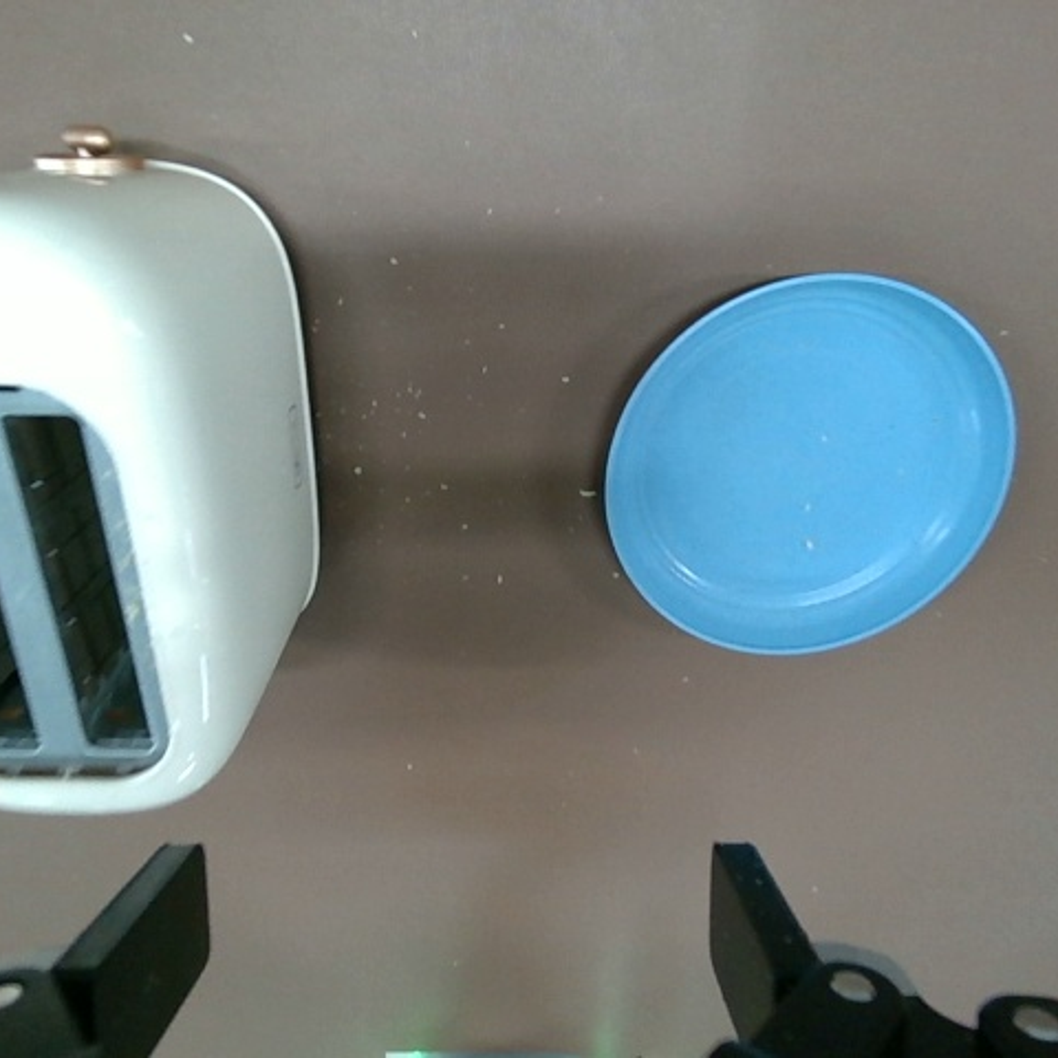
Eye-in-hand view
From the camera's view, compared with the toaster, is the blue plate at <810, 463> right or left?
right
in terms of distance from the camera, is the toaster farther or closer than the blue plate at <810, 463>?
closer
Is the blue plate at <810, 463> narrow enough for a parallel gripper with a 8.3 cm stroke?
no
